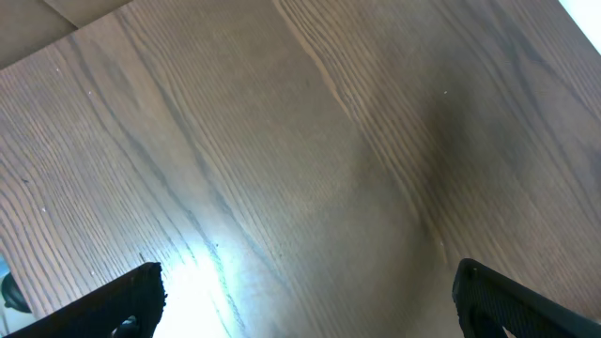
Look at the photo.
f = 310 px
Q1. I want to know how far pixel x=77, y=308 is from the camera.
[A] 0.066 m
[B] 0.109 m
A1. A

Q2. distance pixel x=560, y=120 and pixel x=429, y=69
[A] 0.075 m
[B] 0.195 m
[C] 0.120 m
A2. B

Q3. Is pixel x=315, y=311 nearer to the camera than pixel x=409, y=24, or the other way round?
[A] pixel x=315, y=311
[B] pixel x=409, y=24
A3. A

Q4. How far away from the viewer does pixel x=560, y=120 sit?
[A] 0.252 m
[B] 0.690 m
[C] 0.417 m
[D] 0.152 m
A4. C

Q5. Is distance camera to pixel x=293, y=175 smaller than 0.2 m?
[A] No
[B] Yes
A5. A

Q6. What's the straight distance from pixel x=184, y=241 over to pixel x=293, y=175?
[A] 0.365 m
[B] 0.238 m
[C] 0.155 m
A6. C

